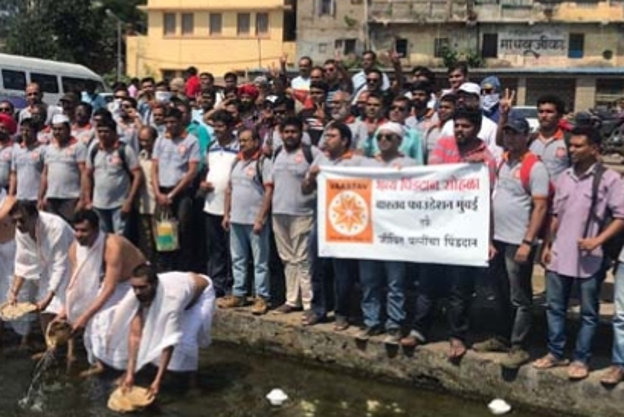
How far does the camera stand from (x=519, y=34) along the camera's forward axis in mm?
42850

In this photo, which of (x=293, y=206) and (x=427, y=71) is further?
(x=427, y=71)

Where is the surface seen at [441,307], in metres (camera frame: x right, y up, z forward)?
(1.23, -0.95, 7.22)

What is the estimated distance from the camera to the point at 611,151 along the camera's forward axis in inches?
719

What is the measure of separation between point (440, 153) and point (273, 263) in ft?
7.68

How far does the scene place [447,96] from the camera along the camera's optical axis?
300 inches

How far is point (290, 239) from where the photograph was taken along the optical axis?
7.30 m

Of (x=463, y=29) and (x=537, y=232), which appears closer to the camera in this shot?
(x=537, y=232)

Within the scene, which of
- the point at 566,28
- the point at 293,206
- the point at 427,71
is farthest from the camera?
the point at 566,28

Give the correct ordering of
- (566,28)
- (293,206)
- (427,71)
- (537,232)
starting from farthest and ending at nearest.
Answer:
(566,28), (427,71), (293,206), (537,232)

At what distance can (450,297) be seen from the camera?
6.59 meters

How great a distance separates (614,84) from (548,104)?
1466 inches

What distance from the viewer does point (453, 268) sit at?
6556 mm

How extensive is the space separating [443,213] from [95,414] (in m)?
3.34

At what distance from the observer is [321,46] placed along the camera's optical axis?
4521 cm

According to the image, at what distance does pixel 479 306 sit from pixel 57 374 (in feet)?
13.1

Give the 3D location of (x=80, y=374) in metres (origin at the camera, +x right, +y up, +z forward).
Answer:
(-2.12, -1.53, 6.70)

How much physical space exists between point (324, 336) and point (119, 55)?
4213 centimetres

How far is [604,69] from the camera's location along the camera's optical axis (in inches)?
1578

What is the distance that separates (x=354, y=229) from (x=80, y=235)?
250cm

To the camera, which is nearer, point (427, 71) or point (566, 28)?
point (427, 71)

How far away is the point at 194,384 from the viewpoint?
21.5 ft

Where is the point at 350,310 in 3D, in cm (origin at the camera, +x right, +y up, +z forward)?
(39, -104, 767)
